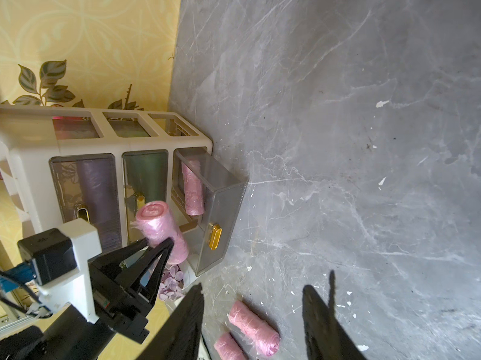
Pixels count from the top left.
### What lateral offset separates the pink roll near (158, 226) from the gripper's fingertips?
111 mm to the left.

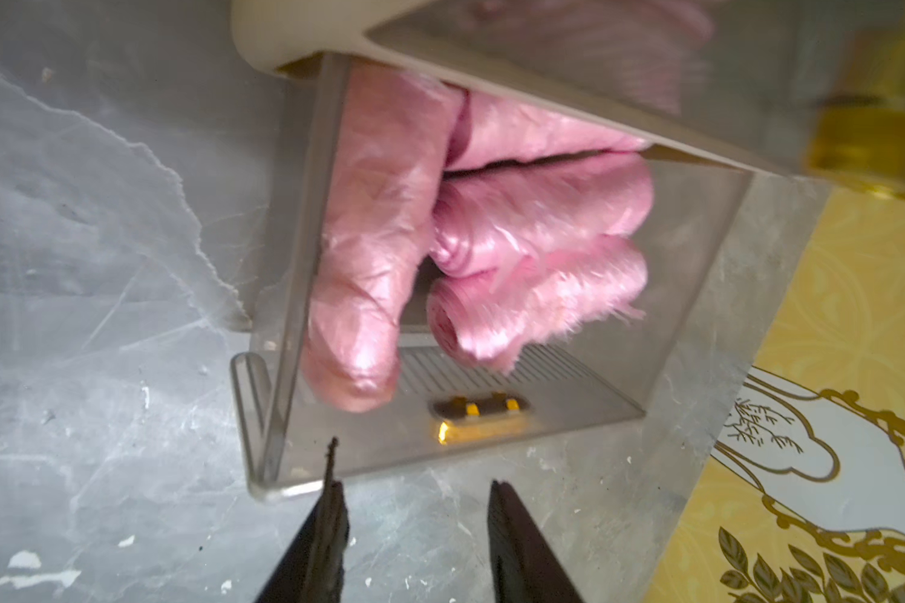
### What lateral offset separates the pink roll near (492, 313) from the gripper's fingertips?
30 mm to the right.

